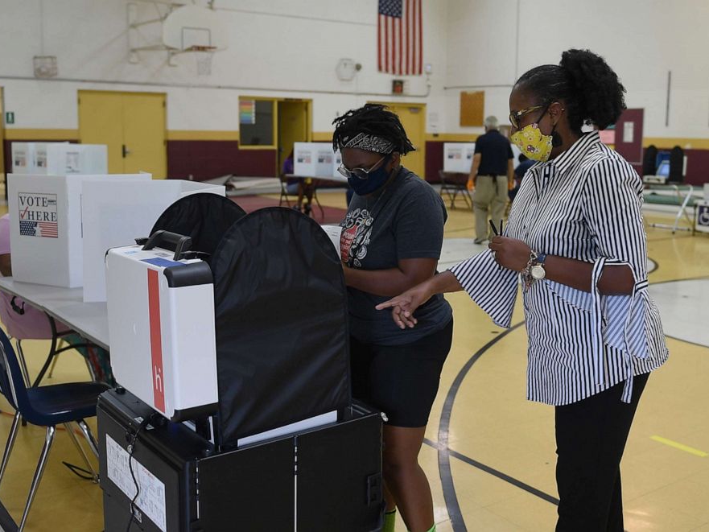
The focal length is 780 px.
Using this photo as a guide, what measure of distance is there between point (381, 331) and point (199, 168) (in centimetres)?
1503

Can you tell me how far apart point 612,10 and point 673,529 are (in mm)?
14472

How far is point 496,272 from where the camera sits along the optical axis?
205cm

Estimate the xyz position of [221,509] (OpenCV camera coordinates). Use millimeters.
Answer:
(-291, 533, 1713)

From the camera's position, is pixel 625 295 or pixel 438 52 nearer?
pixel 625 295

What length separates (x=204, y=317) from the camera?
1.62 metres

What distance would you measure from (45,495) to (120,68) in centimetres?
1345

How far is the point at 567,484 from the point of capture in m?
1.88

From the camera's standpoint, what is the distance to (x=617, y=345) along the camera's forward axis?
1.75 metres

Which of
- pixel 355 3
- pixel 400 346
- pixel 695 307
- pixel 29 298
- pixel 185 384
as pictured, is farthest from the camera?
pixel 355 3

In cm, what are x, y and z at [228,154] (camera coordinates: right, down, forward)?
(-276, -244, 1704)

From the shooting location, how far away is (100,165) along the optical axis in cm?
748

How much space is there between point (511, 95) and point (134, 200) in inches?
71.6

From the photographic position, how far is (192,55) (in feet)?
52.6

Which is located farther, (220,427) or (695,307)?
(695,307)

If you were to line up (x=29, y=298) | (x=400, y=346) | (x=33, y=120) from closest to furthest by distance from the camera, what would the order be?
(x=400, y=346)
(x=29, y=298)
(x=33, y=120)

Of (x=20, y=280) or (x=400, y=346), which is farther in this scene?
(x=20, y=280)

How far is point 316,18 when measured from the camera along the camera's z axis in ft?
56.8

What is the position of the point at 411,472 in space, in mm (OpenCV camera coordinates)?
(165, 595, 2258)

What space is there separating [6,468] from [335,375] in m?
2.09

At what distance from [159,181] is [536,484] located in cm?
198

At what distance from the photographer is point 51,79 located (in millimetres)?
14538

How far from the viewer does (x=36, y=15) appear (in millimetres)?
14233
